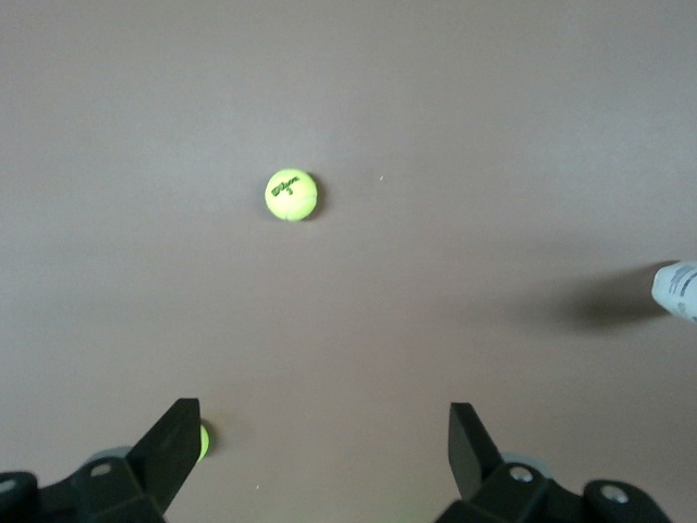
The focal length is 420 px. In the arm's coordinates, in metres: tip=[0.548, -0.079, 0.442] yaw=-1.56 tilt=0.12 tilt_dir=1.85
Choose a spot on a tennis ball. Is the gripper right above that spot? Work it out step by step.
Tennis ball: pixel (291, 190)
Spot straight below the gripper: (381, 271)
Error right in the picture ~ -0.112 m
Error up in the picture ~ 0.115 m
Picture right, in the arm's axes = (cos(yaw), sin(yaw)) = (cos(-1.56), sin(-1.56)) = (0.011, -1.000)
Picture up, in the arm's axes = (-sin(yaw), cos(yaw)) = (1.000, 0.011)
Move = error right * picture right + error up * picture up = -0.112 * (0.011, -1.000) + 0.115 * (1.000, 0.011) = (0.114, 0.113) m
Goal = tip + move = (0.548, -0.079) + (0.114, 0.113) = (0.662, 0.034) m
Length of the move = sqrt(0.114**2 + 0.113**2) = 0.161 m
Lined up (within 0.02 m)? 0.161 >= 0.02, so no
